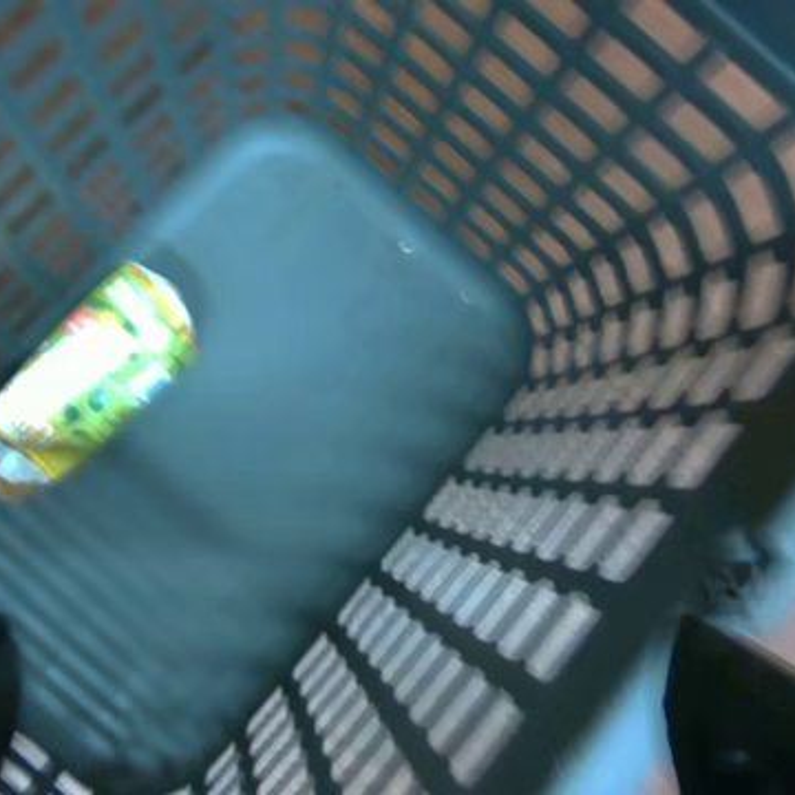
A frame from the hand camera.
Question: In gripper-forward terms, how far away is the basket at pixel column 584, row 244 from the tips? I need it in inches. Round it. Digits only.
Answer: 11

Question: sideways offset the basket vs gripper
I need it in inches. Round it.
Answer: right by 5

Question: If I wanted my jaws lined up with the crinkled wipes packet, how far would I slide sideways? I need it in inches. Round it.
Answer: left by 4

